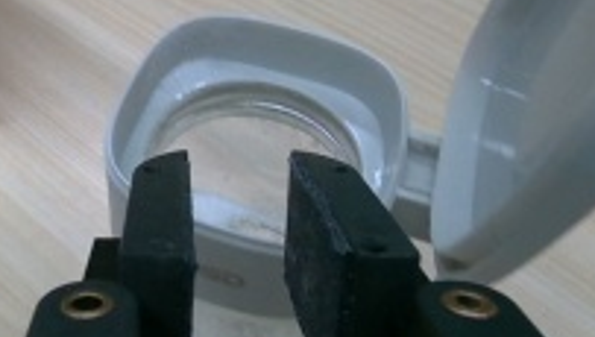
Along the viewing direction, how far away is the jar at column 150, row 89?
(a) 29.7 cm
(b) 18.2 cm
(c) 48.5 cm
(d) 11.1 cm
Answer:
(b) 18.2 cm
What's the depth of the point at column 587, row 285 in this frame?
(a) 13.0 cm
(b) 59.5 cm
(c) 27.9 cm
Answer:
(c) 27.9 cm
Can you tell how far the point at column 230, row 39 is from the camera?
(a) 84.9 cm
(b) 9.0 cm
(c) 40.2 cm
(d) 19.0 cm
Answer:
(d) 19.0 cm
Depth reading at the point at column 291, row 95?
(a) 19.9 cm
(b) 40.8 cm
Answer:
(a) 19.9 cm
